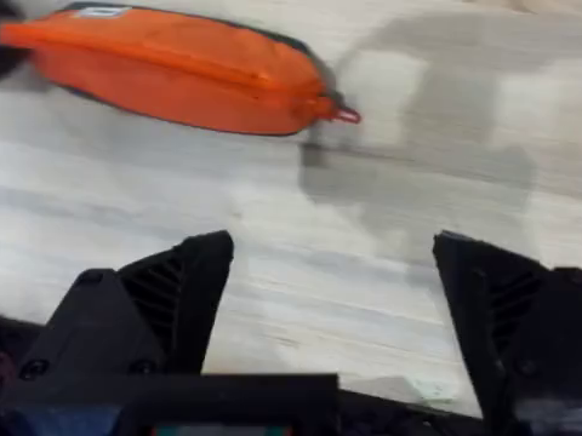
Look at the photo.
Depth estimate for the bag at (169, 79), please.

31.6 cm.

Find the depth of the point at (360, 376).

45.3 cm.

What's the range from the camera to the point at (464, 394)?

43.5 cm.

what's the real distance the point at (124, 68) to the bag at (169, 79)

3.2 cm.

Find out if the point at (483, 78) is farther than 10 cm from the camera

Yes.

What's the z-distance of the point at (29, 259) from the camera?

48.4 cm.

